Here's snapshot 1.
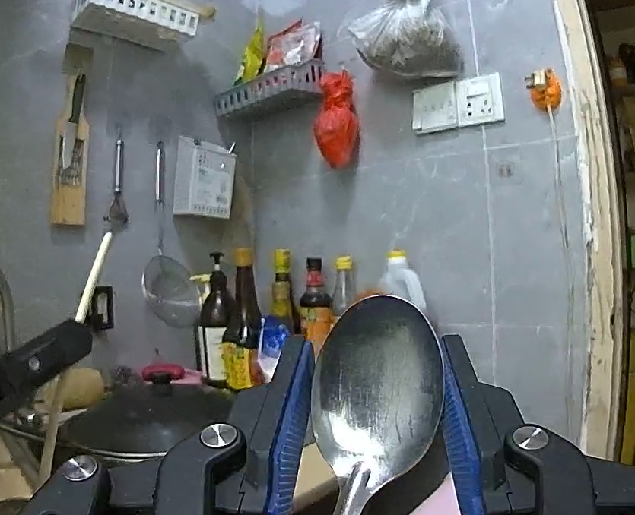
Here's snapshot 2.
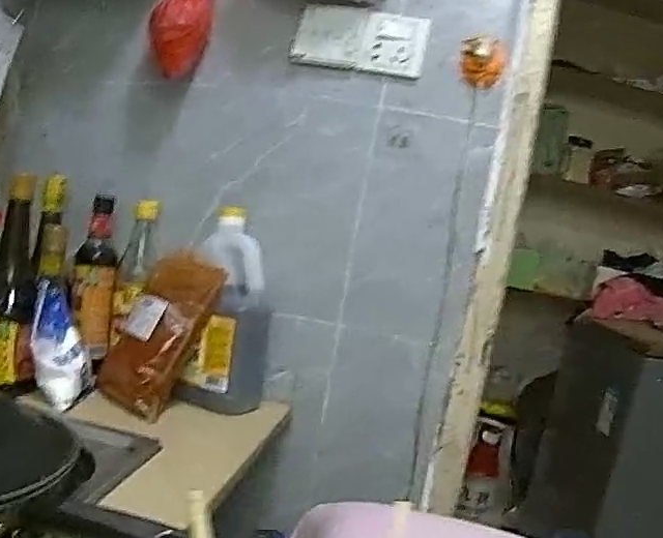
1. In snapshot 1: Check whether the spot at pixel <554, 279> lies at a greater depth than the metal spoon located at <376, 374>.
Yes.
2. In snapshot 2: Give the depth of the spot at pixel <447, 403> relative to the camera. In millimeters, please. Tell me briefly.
The depth is 833 millimeters.
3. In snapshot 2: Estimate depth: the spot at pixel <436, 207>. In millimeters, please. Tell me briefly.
That's 818 millimeters.
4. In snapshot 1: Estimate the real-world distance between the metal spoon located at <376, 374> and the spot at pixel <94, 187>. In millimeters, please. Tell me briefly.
Just about 836 millimeters.
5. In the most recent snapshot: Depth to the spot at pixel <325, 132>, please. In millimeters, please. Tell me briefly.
832 millimeters, roughly.
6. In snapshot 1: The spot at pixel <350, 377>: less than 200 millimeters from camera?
Yes.
